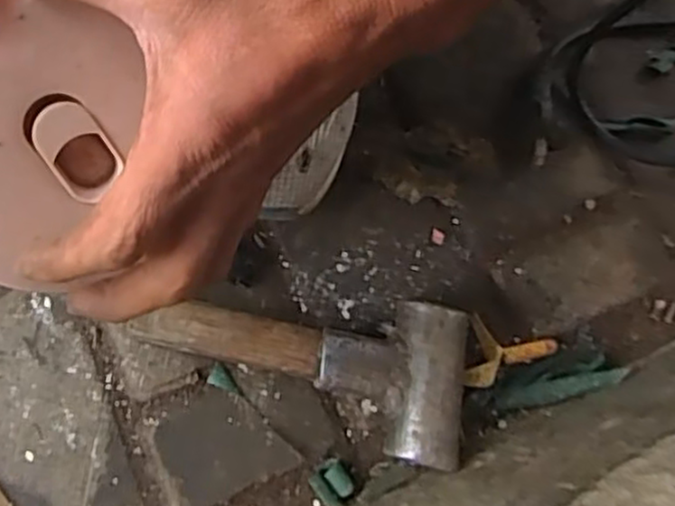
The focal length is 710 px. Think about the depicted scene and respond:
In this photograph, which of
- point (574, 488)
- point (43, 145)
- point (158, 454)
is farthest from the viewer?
point (158, 454)

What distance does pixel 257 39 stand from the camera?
0.219 meters

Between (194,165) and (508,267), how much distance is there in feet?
1.122

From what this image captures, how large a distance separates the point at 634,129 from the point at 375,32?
386mm

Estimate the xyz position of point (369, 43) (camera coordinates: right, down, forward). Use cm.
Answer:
(0.9, -6.8, 23.4)

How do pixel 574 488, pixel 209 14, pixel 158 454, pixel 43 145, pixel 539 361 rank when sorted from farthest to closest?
pixel 539 361, pixel 158 454, pixel 574 488, pixel 43 145, pixel 209 14

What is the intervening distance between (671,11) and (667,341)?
247 mm

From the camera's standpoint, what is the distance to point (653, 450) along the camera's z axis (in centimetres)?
40.0

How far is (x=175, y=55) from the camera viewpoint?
217 millimetres

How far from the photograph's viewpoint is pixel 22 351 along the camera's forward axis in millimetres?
443

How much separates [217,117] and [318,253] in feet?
0.939

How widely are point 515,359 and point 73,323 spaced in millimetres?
281

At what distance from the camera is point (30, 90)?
0.231m

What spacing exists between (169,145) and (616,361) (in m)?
0.396

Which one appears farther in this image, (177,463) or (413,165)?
(413,165)

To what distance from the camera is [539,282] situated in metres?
0.533

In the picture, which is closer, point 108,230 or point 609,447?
point 108,230

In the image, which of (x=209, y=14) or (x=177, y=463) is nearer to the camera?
(x=209, y=14)

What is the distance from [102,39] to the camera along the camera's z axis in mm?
239

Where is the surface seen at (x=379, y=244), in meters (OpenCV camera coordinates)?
(0.023, -0.009, 0.510)

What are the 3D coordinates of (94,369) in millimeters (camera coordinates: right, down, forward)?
(-156, 75, 454)

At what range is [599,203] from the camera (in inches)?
21.72

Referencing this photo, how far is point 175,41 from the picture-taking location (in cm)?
21.6
